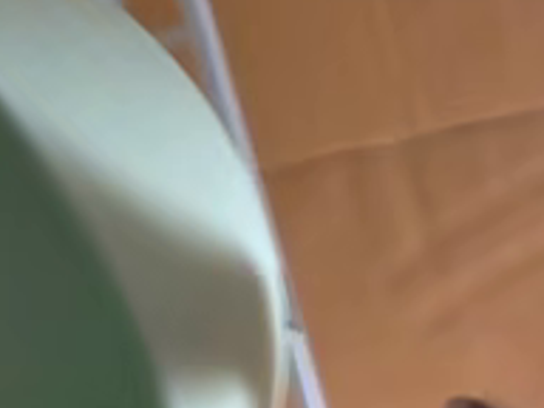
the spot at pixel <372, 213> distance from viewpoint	52.7 centimetres
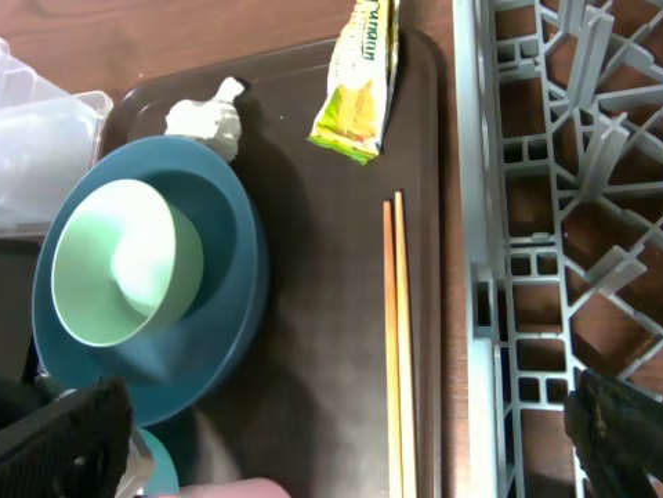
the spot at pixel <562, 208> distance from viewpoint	24.8 centimetres
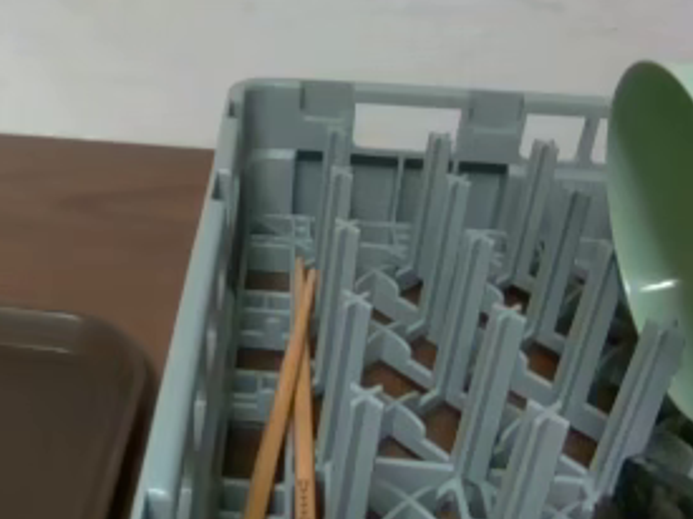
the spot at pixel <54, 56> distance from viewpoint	56.8 centimetres
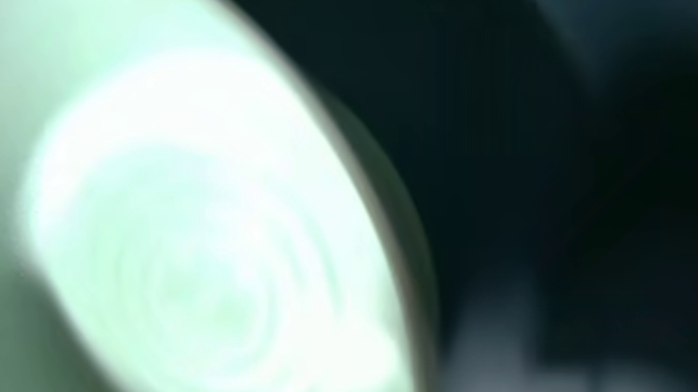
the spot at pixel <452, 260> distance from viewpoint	11.4 centimetres
